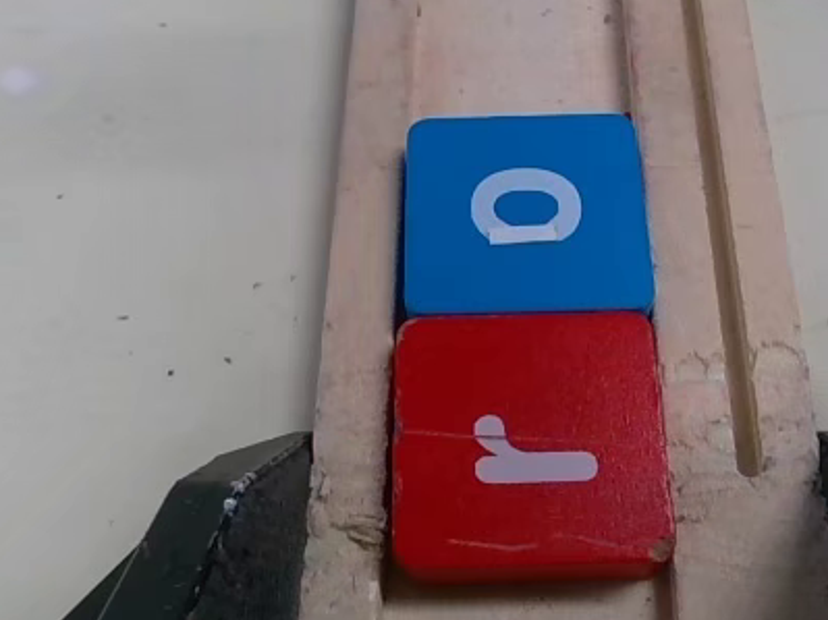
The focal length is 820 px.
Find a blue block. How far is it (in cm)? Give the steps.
Position in the image: (521, 206)
Endpoints: (405, 216), (644, 211)
Span in the image = √((644 - 405)² + (216 - 211)²) = 239 px
Real span ≈ 3.0 cm
Distance = focal length · real span / span in the image = 820 · 3.0 / 239 = 10.3 cm
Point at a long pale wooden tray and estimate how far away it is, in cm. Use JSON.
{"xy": [509, 5], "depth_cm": 12.6}
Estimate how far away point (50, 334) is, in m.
0.111
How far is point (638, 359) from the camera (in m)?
0.092
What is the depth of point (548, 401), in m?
0.091
